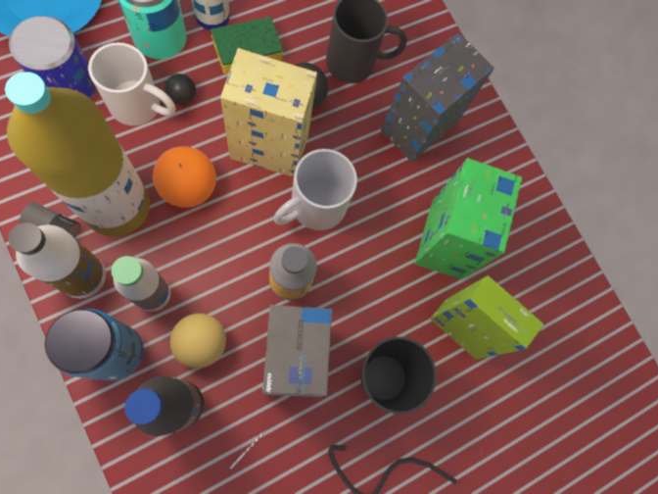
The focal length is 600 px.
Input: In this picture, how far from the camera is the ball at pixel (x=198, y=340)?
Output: 723 millimeters
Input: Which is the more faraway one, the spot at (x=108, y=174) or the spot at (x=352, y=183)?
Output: the spot at (x=352, y=183)
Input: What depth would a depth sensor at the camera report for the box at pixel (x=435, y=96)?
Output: 736 millimeters
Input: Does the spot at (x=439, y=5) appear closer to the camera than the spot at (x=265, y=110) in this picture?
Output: no
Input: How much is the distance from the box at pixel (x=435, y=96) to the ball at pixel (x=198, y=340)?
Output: 413 millimeters
